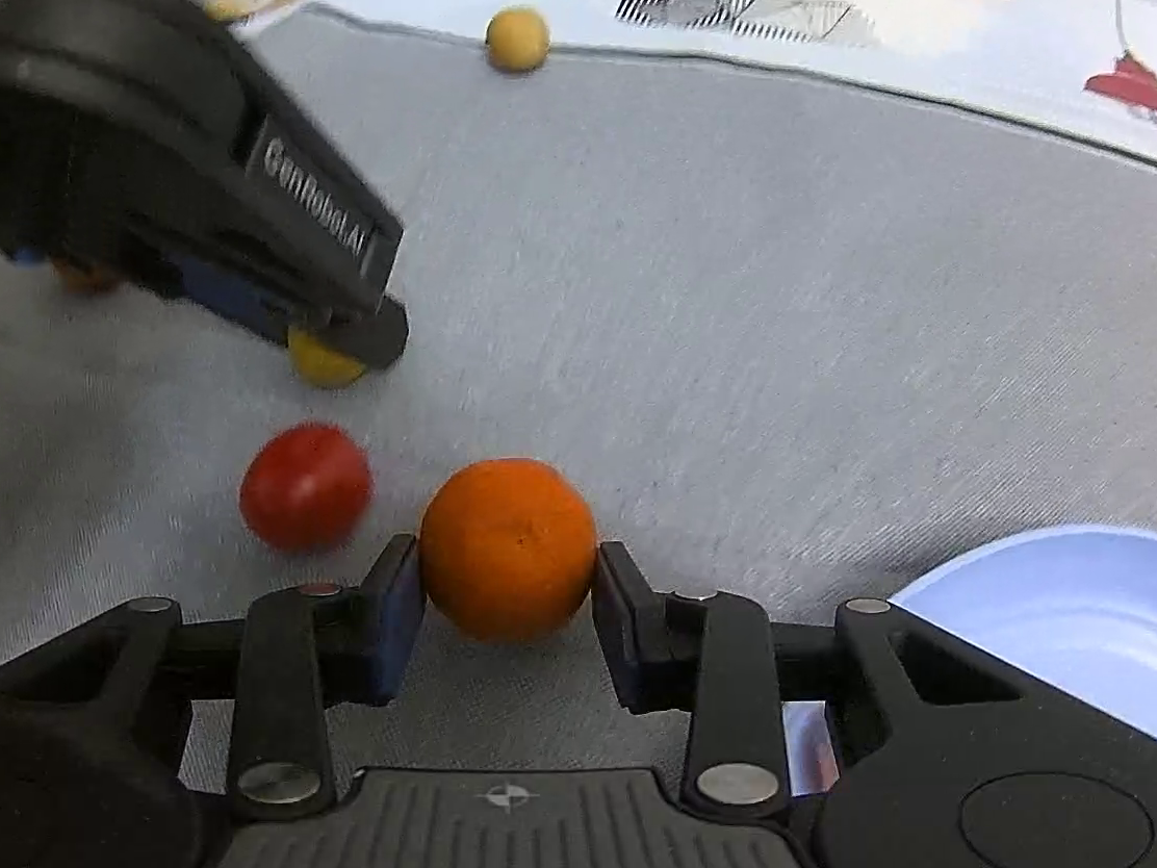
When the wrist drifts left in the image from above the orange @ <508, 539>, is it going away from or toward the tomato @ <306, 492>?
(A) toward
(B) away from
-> A
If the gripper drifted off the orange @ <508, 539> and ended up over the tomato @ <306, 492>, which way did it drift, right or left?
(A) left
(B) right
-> A
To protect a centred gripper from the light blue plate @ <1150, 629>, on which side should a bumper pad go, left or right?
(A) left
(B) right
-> B
